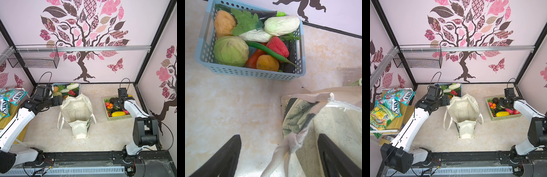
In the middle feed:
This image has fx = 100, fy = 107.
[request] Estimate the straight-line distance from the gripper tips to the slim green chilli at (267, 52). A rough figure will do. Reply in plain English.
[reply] The separation between the fingertips and the slim green chilli at (267, 52) measures 259 millimeters.
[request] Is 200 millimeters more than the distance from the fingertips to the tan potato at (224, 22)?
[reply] no
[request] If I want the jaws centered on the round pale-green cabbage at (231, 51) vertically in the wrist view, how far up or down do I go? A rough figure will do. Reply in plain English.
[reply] The up/down move of the end effector in its own frame that lines it up with the round pale-green cabbage at (231, 51) is 44 millimeters up.
